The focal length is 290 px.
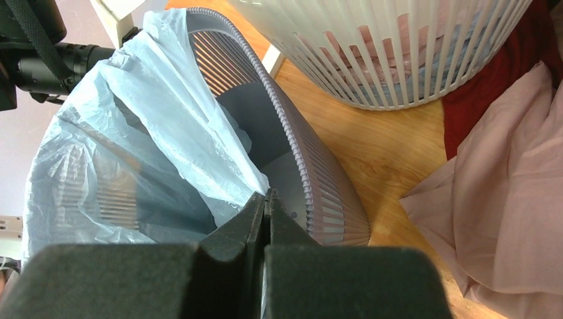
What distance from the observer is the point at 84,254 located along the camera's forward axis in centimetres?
3.3

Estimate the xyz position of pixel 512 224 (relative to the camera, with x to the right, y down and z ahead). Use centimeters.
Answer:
(12.9, 3.7, 15.6)

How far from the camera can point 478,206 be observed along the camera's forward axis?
0.311m

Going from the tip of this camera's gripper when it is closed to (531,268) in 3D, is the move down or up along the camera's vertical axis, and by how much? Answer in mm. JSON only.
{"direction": "down", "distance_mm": 31}

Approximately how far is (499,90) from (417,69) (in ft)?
0.568

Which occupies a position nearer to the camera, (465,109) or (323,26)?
(323,26)

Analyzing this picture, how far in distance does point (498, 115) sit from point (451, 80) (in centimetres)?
6.5

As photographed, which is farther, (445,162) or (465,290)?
(445,162)

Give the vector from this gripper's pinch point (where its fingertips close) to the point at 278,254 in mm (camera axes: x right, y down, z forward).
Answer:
(6, -8, -116)

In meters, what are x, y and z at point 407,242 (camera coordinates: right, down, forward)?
(0.171, 0.111, 0.376)

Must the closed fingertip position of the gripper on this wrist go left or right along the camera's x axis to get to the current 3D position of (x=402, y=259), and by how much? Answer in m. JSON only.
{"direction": "right", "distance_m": 0.020}

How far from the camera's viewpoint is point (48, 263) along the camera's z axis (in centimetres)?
3.2

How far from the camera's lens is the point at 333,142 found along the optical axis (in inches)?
18.00

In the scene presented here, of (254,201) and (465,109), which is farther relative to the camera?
(465,109)

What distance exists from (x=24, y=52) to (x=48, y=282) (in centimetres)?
35.5

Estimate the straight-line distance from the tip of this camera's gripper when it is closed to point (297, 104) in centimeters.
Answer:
37.1

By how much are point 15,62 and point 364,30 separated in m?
0.331

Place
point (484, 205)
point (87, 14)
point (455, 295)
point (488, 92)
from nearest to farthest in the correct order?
point (484, 205) < point (455, 295) < point (488, 92) < point (87, 14)

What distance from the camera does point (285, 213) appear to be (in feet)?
0.349

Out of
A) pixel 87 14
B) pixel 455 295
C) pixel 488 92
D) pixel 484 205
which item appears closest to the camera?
pixel 484 205

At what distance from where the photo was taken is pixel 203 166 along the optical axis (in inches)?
6.13

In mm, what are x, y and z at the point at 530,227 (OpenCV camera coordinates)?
(121, 34, 136)

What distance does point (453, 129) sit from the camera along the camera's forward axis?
0.375 meters

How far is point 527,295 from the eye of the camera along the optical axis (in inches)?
6.38

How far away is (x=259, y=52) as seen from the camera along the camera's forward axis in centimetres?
57.4

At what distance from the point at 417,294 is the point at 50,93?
0.387 metres

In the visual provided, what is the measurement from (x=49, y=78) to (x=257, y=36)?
1.283 ft
